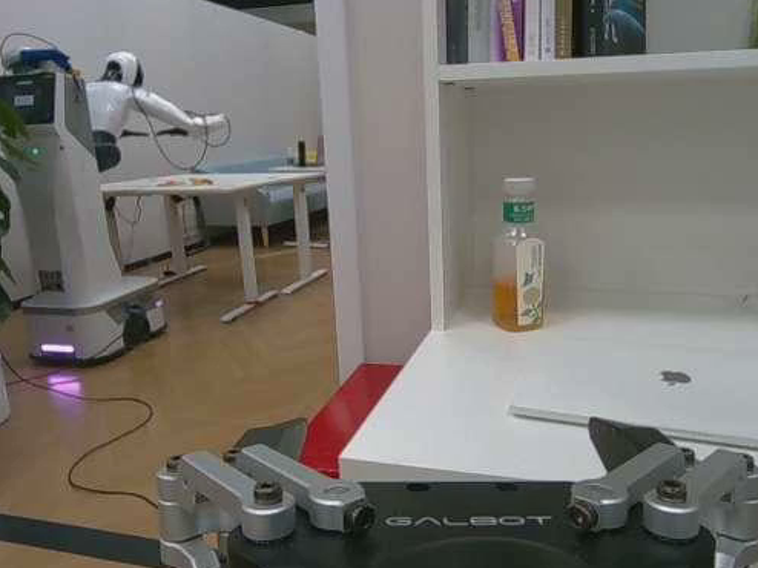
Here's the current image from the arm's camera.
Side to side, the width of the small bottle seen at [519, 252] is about 6 centimeters.
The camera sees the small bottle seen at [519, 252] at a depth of 73 centimeters.
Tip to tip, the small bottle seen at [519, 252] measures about 19 centimeters.
